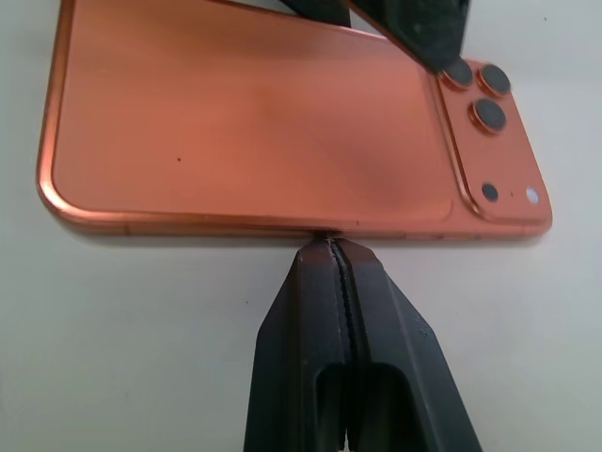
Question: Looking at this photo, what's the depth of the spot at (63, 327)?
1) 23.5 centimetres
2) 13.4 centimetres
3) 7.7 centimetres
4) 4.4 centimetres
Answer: 3

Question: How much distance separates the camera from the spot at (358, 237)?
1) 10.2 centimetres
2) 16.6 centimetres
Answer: 1

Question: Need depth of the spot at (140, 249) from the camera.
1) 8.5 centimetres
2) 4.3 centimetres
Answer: 1

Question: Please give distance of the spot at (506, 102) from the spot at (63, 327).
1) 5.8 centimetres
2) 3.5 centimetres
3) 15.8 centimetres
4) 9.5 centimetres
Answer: 3

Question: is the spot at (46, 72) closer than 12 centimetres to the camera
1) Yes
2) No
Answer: 1

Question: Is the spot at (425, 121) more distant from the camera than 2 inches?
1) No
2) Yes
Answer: 2

